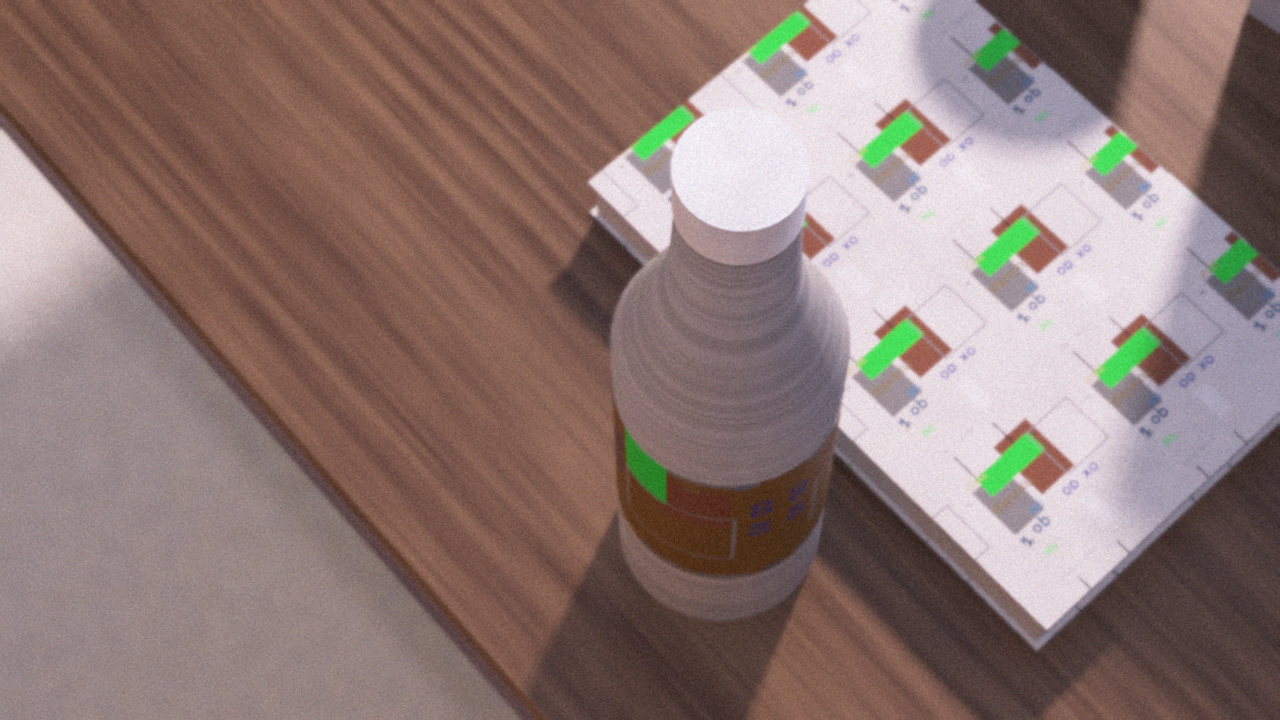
How distant is the bottle @ 728,378 from the spot at pixel 956,295?
1: 181 millimeters
2: 294 millimeters
1: 181 millimeters
Checking: how far is the bottle @ 728,378 from my camera right now?
1: 598 millimeters
2: 284 millimeters
1: 598 millimeters
Report the depth value at the spot at pixel 63,616.
1: 1999 millimeters
2: 1428 millimeters
3: 728 millimeters
4: 1019 millimeters
2: 1428 millimeters
Estimate the distance between the camera and the spot at pixel 956,295.
1: 482 millimeters
2: 762 millimeters
2: 762 millimeters
I want to know how far the spot at pixel 1095,299 is from the camera.
1: 1160 millimeters
2: 761 millimeters
2: 761 millimeters
From the camera, how far is the spot at pixel 629,47?
1: 821 millimeters
2: 310 millimeters
3: 505 millimeters
4: 190 millimeters
1: 821 millimeters
What is the depth value of the spot at pixel 907,546?
1: 1978 millimeters
2: 465 millimeters
3: 754 millimeters
4: 1221 millimeters
3: 754 millimeters
